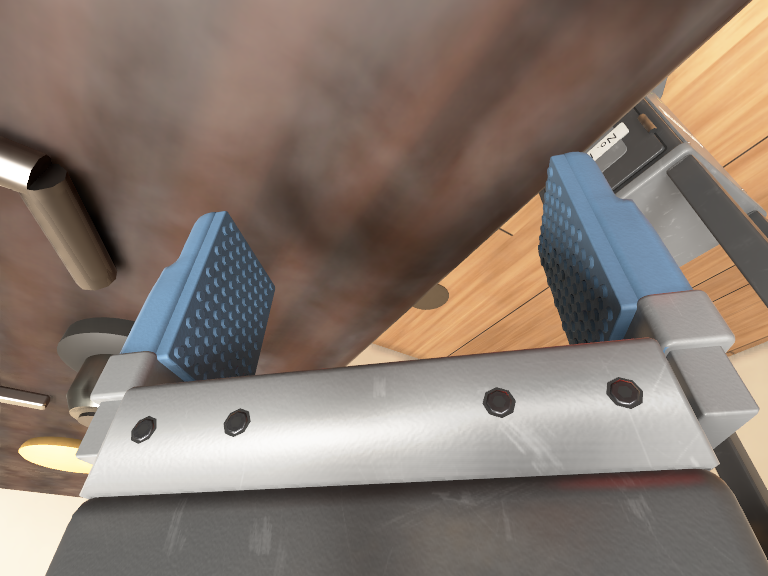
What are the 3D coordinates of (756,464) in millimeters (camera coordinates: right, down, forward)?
(1323, 627, 1426)

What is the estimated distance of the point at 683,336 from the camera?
0.067m

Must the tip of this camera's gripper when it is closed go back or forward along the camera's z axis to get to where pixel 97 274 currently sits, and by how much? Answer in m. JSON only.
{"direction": "forward", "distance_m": 0.041}

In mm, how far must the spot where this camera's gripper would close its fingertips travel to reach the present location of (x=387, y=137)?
33

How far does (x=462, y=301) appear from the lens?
1.344 m

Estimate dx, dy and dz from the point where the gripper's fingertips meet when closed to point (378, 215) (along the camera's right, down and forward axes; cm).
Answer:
(-0.4, -1.1, 3.2)

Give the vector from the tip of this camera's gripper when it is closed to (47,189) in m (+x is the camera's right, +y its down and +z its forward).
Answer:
(-0.117, -0.015, 0.007)

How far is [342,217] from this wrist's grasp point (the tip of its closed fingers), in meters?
0.039

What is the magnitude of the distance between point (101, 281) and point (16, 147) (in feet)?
0.198

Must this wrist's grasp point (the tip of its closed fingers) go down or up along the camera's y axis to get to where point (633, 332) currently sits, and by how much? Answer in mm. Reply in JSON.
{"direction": "down", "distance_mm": 27}

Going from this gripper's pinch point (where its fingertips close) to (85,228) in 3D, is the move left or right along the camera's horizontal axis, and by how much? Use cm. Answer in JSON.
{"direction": "left", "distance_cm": 11.8}

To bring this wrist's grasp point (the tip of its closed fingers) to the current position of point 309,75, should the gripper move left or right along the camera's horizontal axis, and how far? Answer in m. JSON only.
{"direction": "left", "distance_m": 0.024}

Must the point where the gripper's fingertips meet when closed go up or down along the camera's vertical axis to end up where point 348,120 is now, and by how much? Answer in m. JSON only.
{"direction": "up", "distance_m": 0.037}

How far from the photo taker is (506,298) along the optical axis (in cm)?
133.0

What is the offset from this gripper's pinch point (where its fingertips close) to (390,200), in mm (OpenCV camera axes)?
(0, -16, 26)

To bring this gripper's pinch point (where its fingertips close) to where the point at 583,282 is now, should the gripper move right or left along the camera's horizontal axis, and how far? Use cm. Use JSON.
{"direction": "right", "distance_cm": 4.4}

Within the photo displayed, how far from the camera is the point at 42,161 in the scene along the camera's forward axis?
0.451 feet

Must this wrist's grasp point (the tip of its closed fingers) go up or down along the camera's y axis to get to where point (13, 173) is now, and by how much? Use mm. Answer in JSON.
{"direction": "up", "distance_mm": 19}

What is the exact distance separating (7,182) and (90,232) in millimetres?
30

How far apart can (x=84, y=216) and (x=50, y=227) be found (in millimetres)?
11
